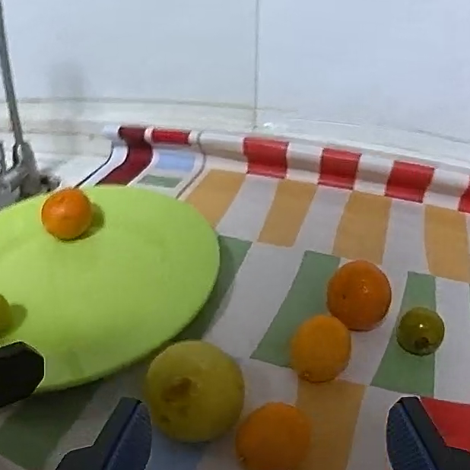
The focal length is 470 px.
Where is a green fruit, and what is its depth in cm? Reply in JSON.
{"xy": [192, 385], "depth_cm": 19.7}
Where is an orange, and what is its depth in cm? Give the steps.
Location: (360, 292)
Endpoints: (334, 273), (384, 316)
Apparent size = sqrt((384 - 334)^2 + (316 - 273)^2) = 66 px
Actual size: about 4.0 cm
Depth = focal length * actual size / apparent size = 470 * 4.0 / 66 = 28.5 cm
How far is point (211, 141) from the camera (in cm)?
43.3
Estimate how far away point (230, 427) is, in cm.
21.4
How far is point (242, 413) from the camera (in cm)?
23.6
